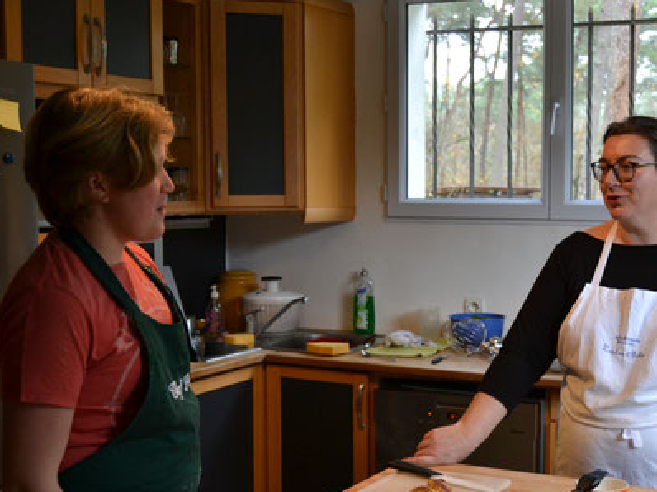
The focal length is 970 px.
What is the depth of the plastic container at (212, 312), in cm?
407.0
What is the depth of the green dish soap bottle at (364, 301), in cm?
416.8
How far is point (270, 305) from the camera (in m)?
4.125
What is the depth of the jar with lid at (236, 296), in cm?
431.2
